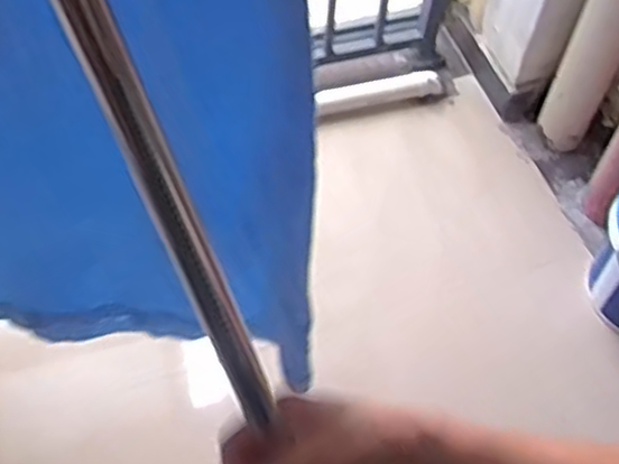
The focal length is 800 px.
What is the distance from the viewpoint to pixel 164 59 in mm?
423

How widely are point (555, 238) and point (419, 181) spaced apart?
0.987ft

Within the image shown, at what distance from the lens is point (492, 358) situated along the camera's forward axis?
159.6 cm

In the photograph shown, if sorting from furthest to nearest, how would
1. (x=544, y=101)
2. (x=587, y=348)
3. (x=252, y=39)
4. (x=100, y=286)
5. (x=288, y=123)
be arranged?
(x=544, y=101), (x=587, y=348), (x=100, y=286), (x=288, y=123), (x=252, y=39)

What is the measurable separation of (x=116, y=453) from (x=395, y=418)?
1142 mm

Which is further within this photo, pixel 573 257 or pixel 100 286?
pixel 573 257

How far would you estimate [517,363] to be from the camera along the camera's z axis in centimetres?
157.8

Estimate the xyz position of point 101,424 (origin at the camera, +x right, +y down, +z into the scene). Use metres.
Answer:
(-0.381, 0.351, 1.504)

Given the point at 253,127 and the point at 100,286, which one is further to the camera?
the point at 100,286

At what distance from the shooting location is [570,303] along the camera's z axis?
1.551 meters

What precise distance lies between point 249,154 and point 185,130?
4.0cm

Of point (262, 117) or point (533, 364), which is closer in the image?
point (262, 117)

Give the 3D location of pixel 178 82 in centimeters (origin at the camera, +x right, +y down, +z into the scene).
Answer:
(-7.1, -8.2, 43.5)

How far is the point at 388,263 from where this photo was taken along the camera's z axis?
1660mm

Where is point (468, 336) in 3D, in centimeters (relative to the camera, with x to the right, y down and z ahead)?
(32.0, 21.0, 161.5)

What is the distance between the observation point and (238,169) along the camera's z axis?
1.585 feet

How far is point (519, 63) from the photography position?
1687mm

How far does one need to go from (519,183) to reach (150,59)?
1402mm

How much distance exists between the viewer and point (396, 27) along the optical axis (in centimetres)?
182.8

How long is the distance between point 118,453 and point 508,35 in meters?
1.155

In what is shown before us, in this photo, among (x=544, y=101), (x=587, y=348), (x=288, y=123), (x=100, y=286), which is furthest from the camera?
(x=544, y=101)

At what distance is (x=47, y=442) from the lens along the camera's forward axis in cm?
145.5

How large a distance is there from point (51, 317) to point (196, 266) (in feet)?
1.054
